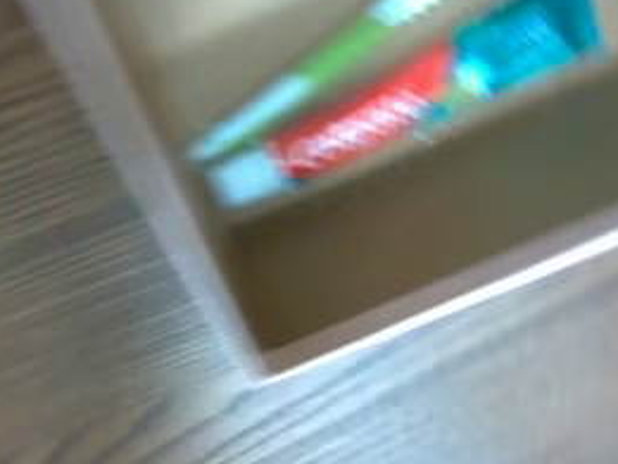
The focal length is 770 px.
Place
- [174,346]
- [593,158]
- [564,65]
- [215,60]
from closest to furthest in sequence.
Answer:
[593,158], [215,60], [564,65], [174,346]

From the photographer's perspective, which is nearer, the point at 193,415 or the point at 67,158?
the point at 67,158

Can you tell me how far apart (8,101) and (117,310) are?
0.10 m

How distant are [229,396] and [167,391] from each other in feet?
0.09

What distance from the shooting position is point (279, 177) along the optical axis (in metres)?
0.29

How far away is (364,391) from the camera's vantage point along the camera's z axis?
346 millimetres

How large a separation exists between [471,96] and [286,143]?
7.0 cm

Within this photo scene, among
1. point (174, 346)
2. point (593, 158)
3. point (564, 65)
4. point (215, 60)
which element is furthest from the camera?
point (174, 346)

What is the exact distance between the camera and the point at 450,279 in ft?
0.72

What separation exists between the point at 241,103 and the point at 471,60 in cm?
8.4

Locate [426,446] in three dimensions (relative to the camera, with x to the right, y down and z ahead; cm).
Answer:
(5.3, 9.8, 36.5)

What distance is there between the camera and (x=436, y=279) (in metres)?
0.22

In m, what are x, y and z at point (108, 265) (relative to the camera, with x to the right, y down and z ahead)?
(-0.080, 0.013, 0.300)

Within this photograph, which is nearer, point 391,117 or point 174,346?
point 391,117

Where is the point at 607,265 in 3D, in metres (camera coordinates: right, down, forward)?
(0.122, 0.014, 0.339)

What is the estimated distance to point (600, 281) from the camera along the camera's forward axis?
342 mm

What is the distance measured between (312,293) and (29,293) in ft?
0.41

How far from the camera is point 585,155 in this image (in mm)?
251

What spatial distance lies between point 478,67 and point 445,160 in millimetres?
35

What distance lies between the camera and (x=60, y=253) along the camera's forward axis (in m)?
0.29

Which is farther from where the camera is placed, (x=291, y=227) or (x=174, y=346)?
(x=174, y=346)

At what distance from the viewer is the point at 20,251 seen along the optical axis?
0.29m

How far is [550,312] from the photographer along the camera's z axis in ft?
1.13
